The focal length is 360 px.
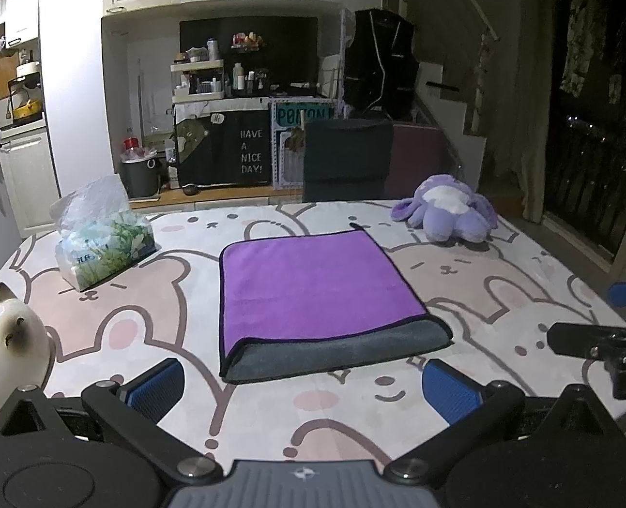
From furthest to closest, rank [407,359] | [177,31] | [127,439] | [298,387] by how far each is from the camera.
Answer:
[177,31], [407,359], [298,387], [127,439]

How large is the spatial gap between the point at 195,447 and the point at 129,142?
237.9 centimetres

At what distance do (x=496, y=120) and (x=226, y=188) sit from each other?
240.0cm

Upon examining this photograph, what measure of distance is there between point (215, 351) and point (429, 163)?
2.119m

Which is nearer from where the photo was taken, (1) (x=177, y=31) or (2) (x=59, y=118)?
(2) (x=59, y=118)

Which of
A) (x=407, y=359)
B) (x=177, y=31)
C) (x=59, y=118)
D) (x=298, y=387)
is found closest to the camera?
(x=298, y=387)

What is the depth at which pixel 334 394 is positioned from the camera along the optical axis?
0.387 metres

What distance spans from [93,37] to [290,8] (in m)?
1.243

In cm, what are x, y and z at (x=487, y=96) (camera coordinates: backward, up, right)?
(-244.2, 126.8, 138.1)

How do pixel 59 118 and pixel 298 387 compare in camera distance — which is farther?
pixel 59 118

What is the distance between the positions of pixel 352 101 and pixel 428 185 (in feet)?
5.101

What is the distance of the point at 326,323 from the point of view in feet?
1.590

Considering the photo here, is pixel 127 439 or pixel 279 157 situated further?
pixel 279 157

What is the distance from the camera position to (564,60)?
2.195 meters

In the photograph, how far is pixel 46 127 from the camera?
176.0 cm

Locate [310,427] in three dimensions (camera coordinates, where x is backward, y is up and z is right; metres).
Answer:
(-0.345, -0.180, -0.002)

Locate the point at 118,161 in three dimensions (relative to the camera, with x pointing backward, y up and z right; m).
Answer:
(-2.088, 0.628, -1.273)

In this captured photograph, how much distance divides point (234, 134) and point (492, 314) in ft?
6.724

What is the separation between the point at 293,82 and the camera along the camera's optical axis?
240.6 cm

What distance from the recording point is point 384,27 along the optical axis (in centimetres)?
189.5

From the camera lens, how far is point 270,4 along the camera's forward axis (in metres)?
1.845

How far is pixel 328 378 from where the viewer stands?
16.01 inches

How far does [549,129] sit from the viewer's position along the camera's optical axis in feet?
8.532
